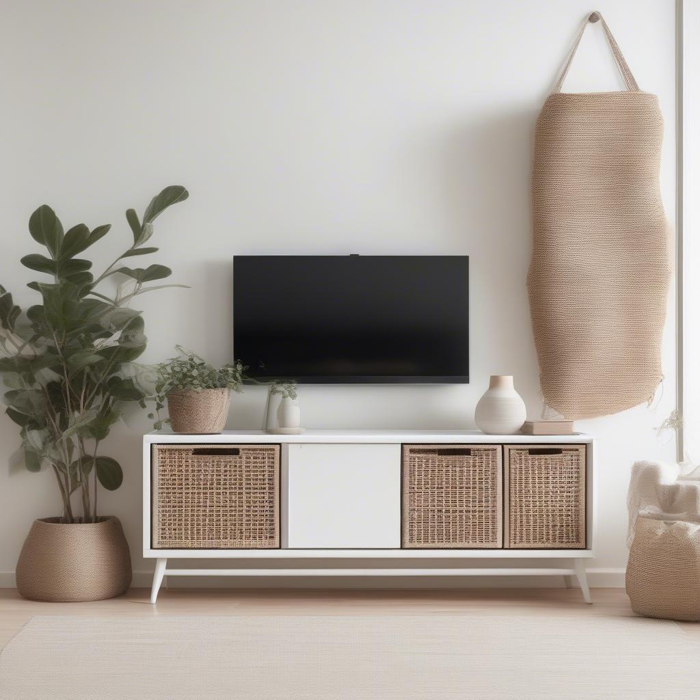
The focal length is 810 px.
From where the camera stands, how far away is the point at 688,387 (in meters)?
3.56

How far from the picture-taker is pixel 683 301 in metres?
3.57

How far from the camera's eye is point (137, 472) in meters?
3.51

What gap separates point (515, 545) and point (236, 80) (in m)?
2.28

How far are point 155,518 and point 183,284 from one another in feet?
3.35

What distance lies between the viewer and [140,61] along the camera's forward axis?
3.55 metres

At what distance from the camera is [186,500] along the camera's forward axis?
3.15 meters

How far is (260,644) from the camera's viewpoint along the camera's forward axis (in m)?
2.63

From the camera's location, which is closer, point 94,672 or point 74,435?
point 94,672

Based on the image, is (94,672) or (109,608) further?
(109,608)

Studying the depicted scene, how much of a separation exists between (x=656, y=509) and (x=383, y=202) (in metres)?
1.68

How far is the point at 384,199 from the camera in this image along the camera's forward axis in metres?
3.55

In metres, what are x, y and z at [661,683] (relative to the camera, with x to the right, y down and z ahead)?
(0.87, 0.94, 2.28)

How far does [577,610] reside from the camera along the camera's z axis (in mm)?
3098

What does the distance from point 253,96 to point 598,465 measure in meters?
2.21

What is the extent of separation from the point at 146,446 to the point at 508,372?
1.56 m

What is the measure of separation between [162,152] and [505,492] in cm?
204

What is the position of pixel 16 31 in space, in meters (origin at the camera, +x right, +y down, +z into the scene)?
(-1.46, -1.39, 3.54)

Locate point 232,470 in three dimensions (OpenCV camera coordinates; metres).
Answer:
(-0.46, 0.47, 3.16)

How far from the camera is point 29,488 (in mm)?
3498
